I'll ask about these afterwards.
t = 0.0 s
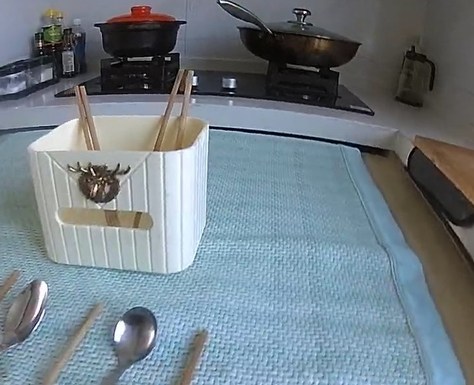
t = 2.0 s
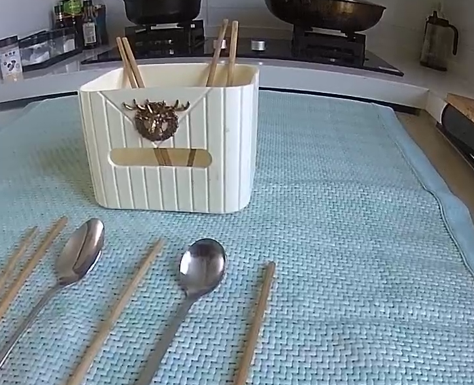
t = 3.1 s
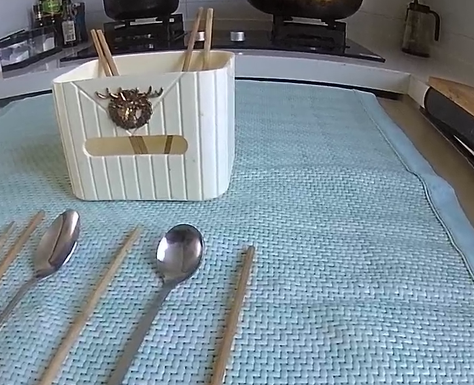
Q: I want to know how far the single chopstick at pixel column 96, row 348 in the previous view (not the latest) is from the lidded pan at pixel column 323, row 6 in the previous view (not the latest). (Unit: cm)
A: 90.5 cm
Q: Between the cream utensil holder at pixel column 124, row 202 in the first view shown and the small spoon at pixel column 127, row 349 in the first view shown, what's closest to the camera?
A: The small spoon
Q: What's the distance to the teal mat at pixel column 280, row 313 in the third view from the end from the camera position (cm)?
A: 34.2 cm
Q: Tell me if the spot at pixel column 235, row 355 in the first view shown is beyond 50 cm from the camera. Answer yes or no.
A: No
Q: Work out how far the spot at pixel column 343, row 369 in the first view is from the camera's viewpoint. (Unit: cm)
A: 28.3 cm
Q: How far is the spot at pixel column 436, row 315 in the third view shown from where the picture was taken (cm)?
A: 25.3 cm
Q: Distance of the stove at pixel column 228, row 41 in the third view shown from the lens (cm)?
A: 90.8 cm
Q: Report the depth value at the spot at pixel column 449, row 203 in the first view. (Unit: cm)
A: 50.3 cm
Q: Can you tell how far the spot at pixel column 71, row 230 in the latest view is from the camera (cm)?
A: 29.8 cm
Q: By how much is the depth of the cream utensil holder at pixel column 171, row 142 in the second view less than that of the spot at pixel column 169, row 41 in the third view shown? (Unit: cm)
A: 65.5 cm
